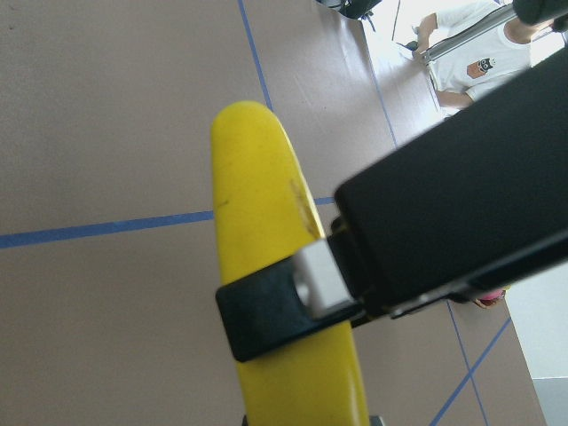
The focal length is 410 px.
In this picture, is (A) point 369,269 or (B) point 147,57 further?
(B) point 147,57

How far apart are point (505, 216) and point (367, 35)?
976mm

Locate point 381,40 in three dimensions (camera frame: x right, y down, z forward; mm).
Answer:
(238, -427, 1008)

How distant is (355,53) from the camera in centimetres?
87.9

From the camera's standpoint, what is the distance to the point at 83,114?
0.382 metres

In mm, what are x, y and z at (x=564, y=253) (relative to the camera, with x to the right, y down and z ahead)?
(60, 8, 87)

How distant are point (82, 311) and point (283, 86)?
0.445 m

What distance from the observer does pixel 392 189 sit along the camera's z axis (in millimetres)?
100

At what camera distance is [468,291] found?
101mm

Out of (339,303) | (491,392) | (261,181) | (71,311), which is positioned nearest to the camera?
(339,303)

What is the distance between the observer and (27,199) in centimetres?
32.6

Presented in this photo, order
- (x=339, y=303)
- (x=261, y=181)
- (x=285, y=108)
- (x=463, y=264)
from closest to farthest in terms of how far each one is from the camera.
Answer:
(x=463, y=264), (x=339, y=303), (x=261, y=181), (x=285, y=108)

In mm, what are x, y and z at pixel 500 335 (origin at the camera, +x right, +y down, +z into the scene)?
(557, 311, 1056)

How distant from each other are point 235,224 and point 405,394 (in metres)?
0.618

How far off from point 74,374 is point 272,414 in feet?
0.863

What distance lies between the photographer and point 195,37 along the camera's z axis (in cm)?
52.5

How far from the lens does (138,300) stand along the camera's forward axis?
370 millimetres

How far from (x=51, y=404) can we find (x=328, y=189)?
1.524ft

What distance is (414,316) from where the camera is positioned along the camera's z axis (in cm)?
74.3

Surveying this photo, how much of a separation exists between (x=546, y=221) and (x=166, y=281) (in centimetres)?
36.1

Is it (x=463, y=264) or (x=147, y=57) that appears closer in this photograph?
(x=463, y=264)

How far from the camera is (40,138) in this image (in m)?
0.347

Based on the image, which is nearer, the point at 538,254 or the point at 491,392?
the point at 538,254
